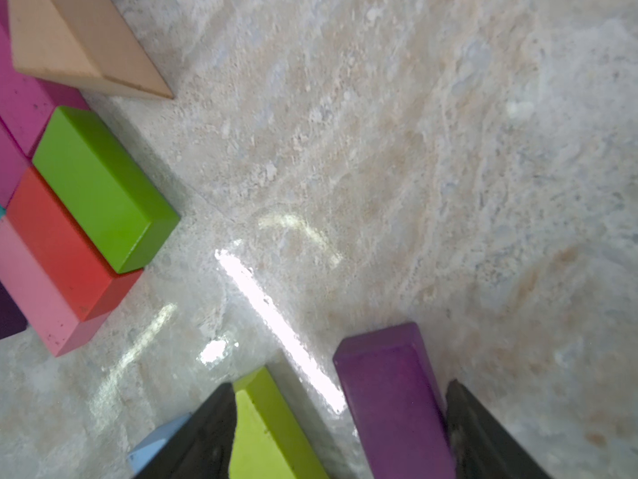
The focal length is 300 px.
Q1. Where does the purple block at <395, 414> sit laterally compared with the fingertips? Reply in plain English.
A1. Should be 1.5cm to the right.

Q2. How far in the gripper's pointing direction does the lime block at <269, 432> lie beyond the fingertips? Reply in plain English.
A2. Still 0.5cm.

Q3. From the jaws, how far left or right is the lime block at <269, 432>? Reply in plain English.
A3. 2.9cm to the left or so.

